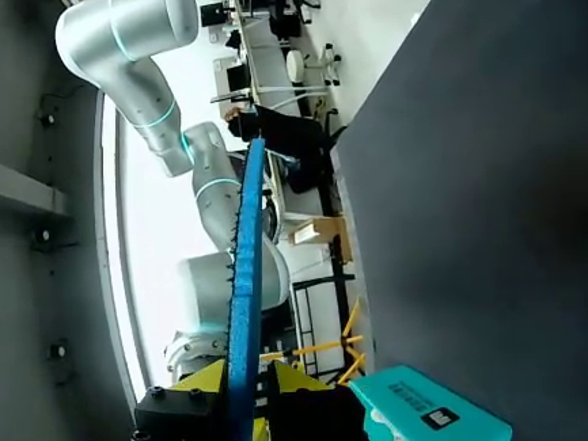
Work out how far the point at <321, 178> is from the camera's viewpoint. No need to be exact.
About 3.26 m.
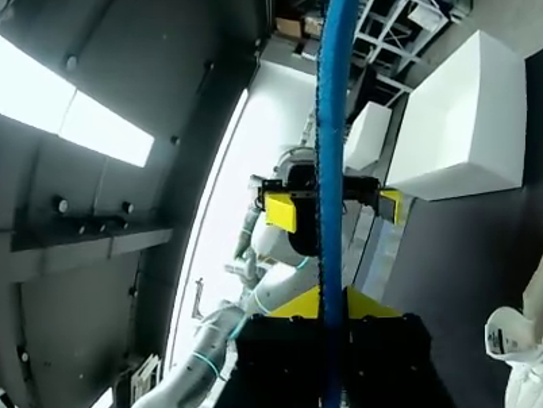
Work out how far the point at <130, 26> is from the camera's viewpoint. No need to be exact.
About 2.38 m.
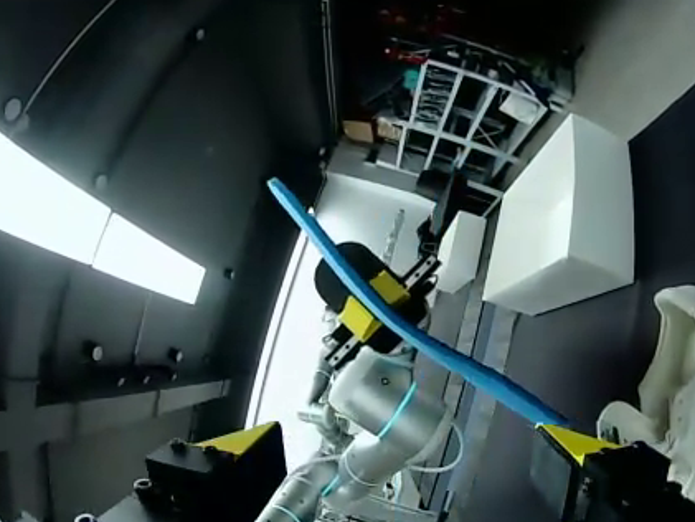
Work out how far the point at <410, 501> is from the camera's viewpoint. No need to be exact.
About 2.12 m.
